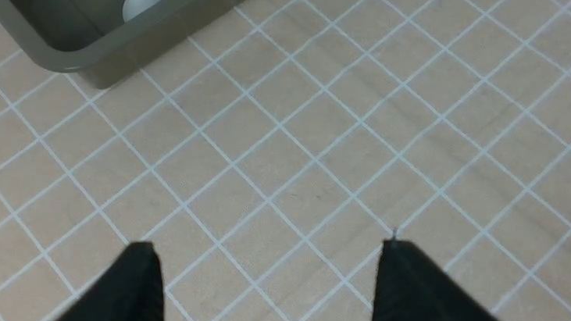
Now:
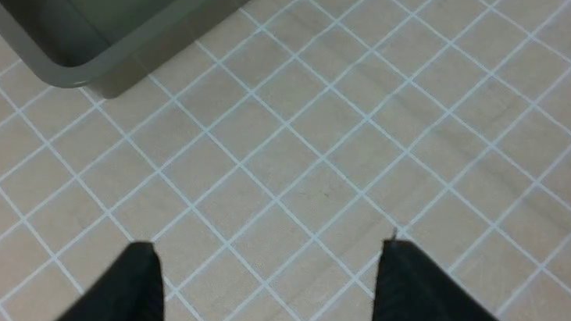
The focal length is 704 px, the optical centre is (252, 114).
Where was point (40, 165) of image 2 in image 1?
[32, 161]
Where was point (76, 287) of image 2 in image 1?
[66, 284]
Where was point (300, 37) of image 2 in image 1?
[295, 39]
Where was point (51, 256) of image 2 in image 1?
[41, 252]
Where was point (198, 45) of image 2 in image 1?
[192, 42]
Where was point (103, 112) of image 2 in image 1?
[96, 108]
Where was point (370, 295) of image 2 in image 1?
[360, 297]
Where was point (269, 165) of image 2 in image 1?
[262, 166]
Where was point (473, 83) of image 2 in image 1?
[467, 89]
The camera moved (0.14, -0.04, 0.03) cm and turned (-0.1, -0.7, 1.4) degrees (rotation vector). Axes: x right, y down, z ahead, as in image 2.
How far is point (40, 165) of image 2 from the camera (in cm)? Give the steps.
Same point in image 1: (32, 161)
Lens distortion: small
With the camera's turn undone = (32, 161) rotated by (0.1, 0.7, -1.4) degrees = (43, 165)
Parallax in x = 43 - 40 = 3 px, too small to triangulate
Depth by eye ≈ 53.6 cm
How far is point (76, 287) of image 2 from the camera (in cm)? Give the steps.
Same point in image 1: (66, 284)
Lens distortion: small
With the camera's turn undone = (66, 284) rotated by (0.1, 0.7, -1.4) degrees = (79, 287)
Parallax in x = 79 - 76 = 3 px, too small to triangulate
Depth by eye ≈ 49.1 cm
